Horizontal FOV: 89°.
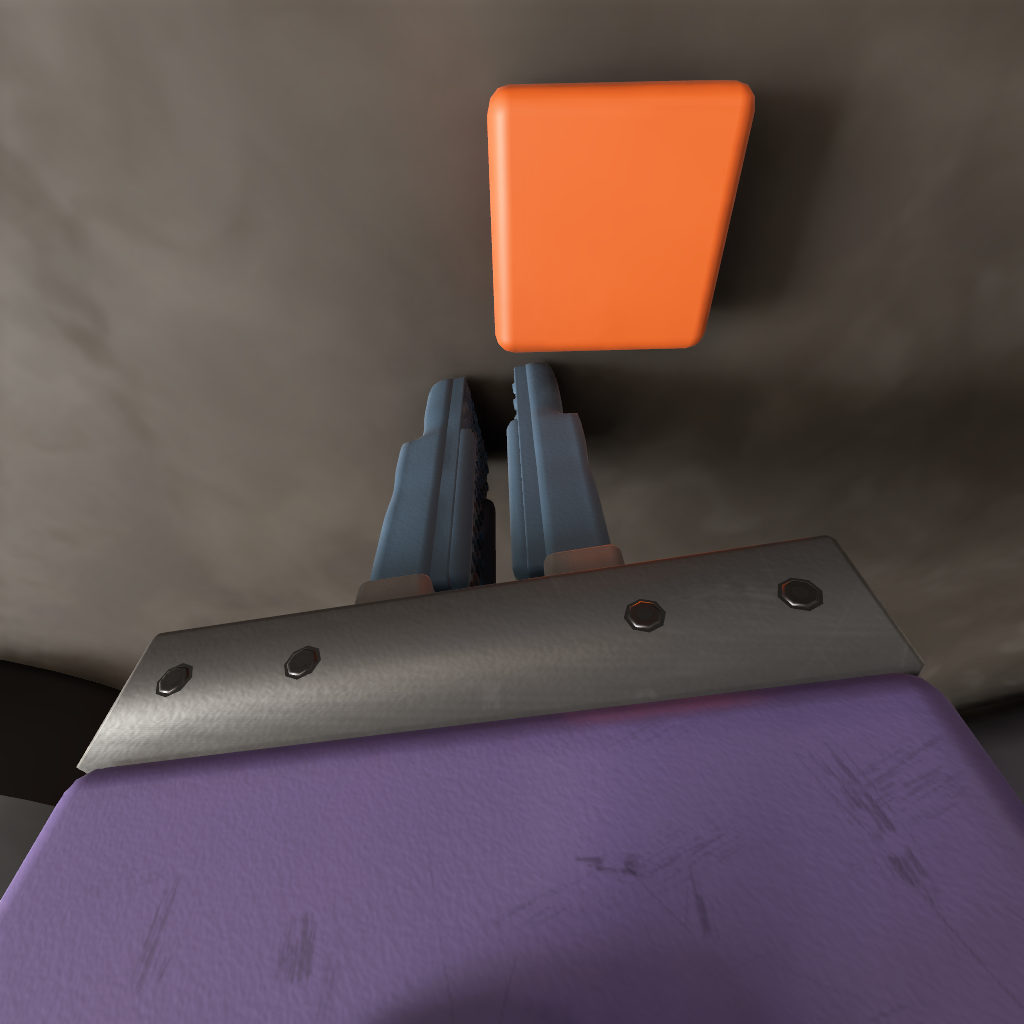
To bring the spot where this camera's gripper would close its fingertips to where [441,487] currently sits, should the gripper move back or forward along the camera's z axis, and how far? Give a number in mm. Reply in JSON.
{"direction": "back", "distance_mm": 45}

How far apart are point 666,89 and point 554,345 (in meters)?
0.05

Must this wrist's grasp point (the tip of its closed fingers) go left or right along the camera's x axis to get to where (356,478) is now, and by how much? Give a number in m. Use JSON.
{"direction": "left", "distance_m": 0.046}

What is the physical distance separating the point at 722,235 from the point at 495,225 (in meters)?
0.04

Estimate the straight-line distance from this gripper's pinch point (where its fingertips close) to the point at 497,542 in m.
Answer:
0.05

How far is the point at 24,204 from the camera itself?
11.5 centimetres

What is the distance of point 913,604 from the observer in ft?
0.69

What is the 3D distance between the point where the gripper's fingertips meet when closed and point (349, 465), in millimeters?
50

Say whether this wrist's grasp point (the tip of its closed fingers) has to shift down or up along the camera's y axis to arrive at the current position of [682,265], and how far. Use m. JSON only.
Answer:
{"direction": "up", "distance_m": 0.020}

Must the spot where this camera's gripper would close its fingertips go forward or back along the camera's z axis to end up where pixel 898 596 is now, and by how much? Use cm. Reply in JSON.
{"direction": "forward", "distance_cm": 5.8}

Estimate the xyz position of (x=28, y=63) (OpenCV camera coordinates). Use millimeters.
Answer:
(-93, -86, 100)

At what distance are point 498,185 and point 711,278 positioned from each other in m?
0.04

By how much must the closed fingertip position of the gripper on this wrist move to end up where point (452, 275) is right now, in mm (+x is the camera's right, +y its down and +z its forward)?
(-11, -29, -24)

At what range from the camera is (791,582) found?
61mm

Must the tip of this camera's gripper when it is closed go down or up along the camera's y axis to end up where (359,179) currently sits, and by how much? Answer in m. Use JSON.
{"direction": "up", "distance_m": 0.044}

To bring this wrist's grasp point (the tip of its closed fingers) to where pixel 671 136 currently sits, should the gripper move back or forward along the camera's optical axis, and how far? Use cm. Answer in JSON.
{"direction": "back", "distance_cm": 6.2}

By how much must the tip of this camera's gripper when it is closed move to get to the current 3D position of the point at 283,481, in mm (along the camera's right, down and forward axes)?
(-69, 19, 14)

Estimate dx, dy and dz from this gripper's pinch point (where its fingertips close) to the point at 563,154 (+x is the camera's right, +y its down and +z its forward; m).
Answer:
(0.013, -0.034, -0.061)

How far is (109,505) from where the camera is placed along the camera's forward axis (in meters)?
0.17

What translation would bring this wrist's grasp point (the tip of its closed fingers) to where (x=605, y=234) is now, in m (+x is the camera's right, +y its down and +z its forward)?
(0.021, -0.024, -0.053)
